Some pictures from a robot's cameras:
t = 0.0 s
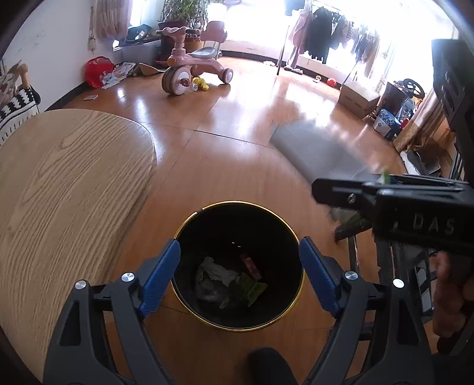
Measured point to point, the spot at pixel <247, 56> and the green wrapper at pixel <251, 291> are 311.9 cm apart.
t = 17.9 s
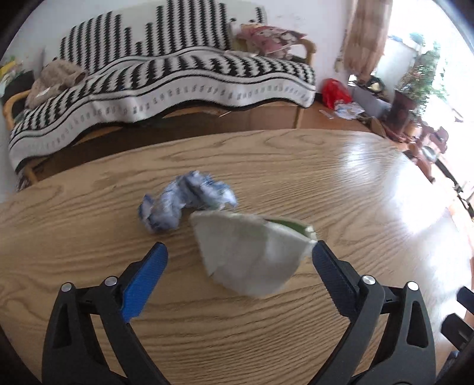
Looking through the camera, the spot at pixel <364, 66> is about 131.1 cm away.
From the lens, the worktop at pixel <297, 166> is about 23.4 cm away.
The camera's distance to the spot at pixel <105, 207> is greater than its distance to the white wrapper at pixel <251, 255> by 6.5 cm.
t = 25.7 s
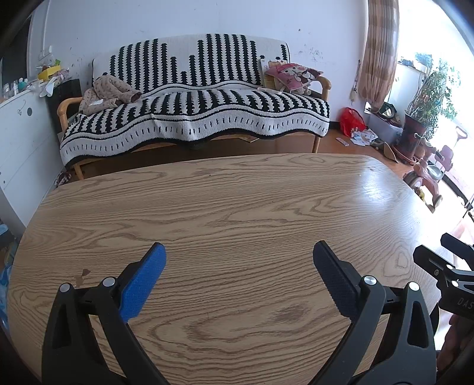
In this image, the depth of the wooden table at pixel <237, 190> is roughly 36.5 cm.
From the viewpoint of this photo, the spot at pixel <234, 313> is 18.9 cm away.
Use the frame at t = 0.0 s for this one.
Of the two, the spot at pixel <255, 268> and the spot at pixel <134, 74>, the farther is the spot at pixel <134, 74>.
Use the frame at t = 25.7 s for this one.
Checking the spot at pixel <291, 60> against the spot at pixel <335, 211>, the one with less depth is the spot at pixel <335, 211>.
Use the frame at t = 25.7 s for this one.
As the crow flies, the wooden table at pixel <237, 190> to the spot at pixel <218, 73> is 115.9 cm.
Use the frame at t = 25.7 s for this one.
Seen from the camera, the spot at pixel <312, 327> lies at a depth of 17.1 cm.
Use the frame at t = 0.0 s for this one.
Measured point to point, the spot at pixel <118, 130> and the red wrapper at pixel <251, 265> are 45.0 cm apart.
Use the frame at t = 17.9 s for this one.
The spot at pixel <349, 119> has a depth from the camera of 160.5 cm.
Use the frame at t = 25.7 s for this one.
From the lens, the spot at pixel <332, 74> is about 152.8 cm away.
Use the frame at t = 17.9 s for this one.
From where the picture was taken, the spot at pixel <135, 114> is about 54.2 cm away.
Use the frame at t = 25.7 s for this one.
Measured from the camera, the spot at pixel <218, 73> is 112.4 cm away.
